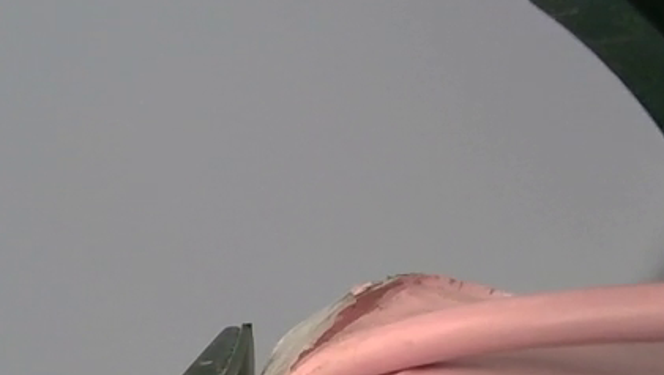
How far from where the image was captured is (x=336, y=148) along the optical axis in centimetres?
67.6

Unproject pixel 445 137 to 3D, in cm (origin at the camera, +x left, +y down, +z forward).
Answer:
(-11.6, -4.9, 72.0)

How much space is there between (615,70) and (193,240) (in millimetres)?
530

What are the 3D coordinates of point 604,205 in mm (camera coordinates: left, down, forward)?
(-303, 22, 775)

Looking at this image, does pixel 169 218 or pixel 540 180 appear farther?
pixel 540 180

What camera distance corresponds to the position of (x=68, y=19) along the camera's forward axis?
589 millimetres

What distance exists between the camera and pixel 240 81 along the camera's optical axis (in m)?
0.642

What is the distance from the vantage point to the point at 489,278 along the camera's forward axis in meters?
0.730

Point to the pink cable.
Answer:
(606,314)

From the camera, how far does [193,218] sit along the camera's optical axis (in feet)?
2.027

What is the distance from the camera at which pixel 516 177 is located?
74.2 centimetres

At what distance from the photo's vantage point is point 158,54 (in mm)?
615

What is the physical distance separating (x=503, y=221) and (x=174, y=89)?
36.5cm

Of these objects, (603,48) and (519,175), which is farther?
(519,175)

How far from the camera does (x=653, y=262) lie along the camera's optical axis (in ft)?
2.597

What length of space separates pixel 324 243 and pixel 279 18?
0.216m

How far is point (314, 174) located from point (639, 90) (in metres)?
0.548

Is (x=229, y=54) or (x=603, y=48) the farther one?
(x=229, y=54)
